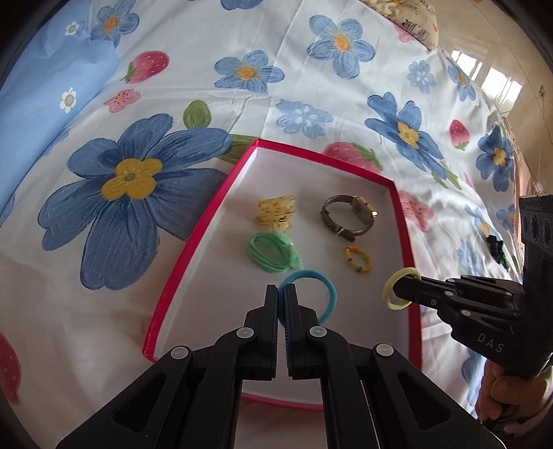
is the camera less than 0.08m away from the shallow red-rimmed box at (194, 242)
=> No
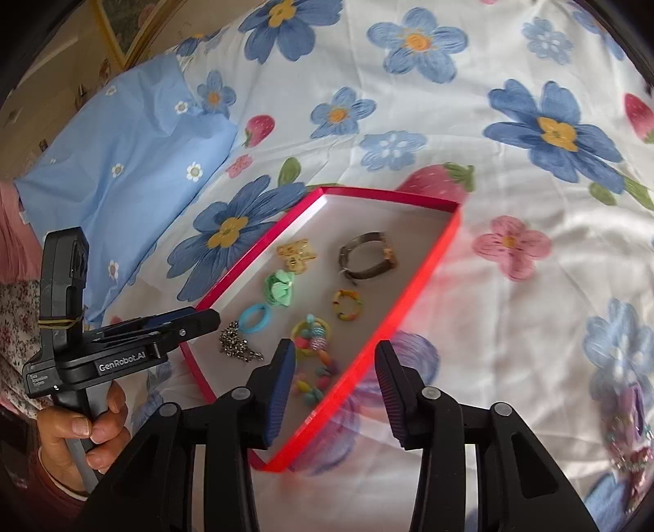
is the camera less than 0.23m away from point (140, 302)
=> No
